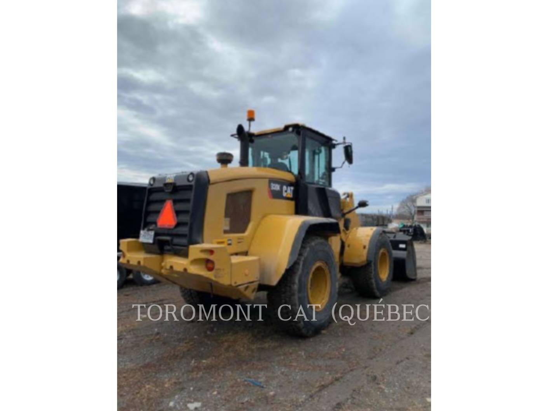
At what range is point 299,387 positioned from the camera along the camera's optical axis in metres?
3.08

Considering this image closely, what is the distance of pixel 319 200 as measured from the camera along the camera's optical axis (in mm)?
5258

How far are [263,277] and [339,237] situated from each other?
6.89ft

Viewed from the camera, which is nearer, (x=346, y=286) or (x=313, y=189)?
(x=313, y=189)

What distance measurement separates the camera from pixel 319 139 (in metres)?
5.48

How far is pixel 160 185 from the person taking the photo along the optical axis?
3993mm

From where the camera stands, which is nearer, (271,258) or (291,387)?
(291,387)

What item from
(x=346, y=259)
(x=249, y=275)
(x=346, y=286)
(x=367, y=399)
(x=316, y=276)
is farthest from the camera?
(x=346, y=286)

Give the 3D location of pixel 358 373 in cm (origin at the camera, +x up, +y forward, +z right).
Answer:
(-154, 333, 78)

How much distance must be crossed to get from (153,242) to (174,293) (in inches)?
130

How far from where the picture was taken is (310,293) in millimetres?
4457

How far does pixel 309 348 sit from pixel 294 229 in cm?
130

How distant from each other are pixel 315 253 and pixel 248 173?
1.24 m

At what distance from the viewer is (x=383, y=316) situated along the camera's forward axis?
5.07 meters

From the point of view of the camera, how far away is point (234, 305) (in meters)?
5.44

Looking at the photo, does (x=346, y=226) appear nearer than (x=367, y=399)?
No

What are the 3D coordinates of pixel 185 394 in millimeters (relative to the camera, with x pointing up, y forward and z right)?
(-1567, 3000, -731)

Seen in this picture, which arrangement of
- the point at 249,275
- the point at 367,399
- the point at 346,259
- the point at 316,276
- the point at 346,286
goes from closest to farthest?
the point at 367,399 < the point at 249,275 < the point at 316,276 < the point at 346,259 < the point at 346,286

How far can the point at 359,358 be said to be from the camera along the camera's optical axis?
12.0 feet

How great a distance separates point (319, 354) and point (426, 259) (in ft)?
31.8

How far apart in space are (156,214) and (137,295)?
3.37 m

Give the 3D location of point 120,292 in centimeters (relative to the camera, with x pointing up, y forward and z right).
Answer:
(-170, 708, -299)

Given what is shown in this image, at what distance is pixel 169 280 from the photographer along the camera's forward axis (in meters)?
3.90
